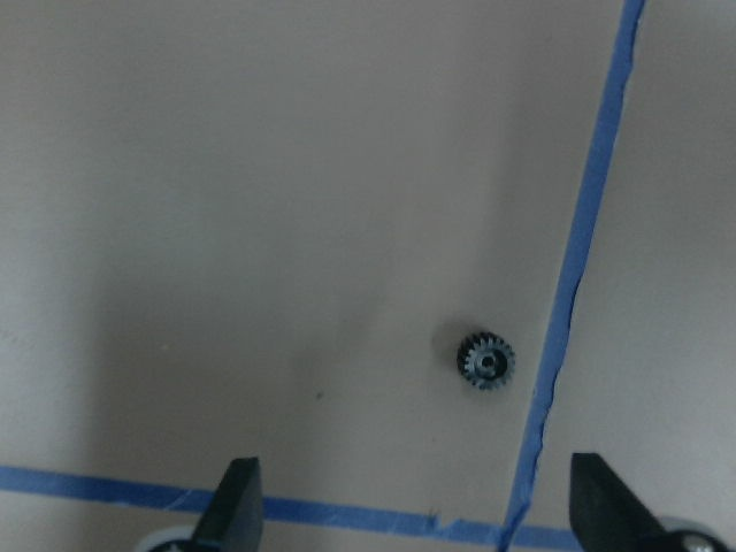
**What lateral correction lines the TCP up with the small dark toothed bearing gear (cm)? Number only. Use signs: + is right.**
3.4

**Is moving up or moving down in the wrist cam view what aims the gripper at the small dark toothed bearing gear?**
up

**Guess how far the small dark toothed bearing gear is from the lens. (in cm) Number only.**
21.8

